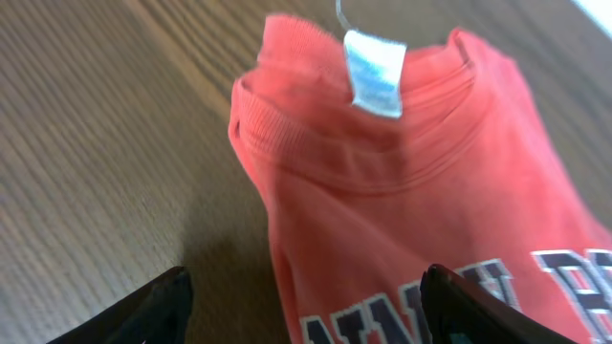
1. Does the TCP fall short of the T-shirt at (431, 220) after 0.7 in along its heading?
Yep
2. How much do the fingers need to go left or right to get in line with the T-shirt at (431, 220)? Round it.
Right by 0.05 m
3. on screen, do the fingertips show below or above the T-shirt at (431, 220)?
Below
